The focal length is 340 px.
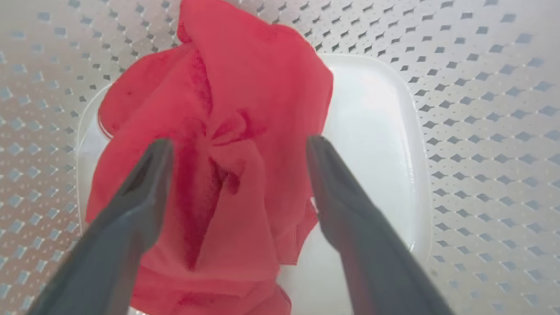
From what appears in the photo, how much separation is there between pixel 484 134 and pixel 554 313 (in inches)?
4.21

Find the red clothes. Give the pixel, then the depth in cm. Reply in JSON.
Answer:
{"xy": [216, 164], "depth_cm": 14.7}

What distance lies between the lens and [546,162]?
203mm

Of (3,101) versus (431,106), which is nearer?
(3,101)

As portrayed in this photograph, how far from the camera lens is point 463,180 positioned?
259 millimetres

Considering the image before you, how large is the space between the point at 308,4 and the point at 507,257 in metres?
0.198

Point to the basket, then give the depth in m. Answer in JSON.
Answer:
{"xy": [500, 95], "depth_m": 0.220}

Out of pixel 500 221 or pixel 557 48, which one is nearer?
pixel 557 48

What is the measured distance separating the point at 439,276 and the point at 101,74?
27.3cm

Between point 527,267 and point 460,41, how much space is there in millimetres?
141

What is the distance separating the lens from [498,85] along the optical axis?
0.218 meters

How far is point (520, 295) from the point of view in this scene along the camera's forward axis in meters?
0.214

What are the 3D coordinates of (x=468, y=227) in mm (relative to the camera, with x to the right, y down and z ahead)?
(132, 49, 258)

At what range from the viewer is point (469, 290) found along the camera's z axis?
0.797 feet

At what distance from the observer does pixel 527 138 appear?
210 millimetres

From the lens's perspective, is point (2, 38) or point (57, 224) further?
point (57, 224)

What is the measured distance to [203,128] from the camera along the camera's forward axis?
0.492 ft

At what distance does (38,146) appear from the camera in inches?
6.71

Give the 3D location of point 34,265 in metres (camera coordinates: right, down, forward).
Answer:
(-0.121, 0.054, 0.162)
